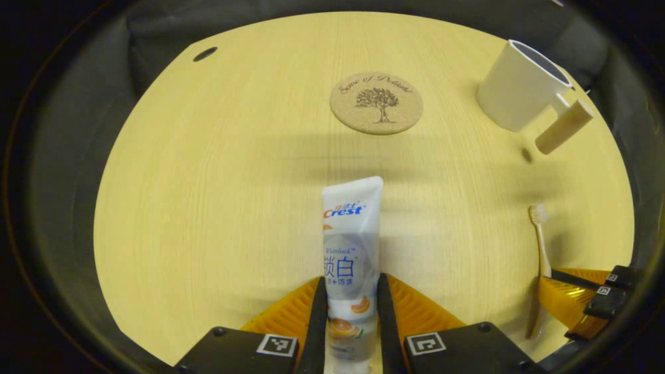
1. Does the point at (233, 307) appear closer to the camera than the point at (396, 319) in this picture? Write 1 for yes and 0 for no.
0
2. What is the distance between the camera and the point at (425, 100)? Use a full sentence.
Relative to the camera, the point at (425, 100) sits at a depth of 21.6 centimeters.
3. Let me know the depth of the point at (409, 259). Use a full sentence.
Seen from the camera, the point at (409, 259) lies at a depth of 15.9 centimeters.
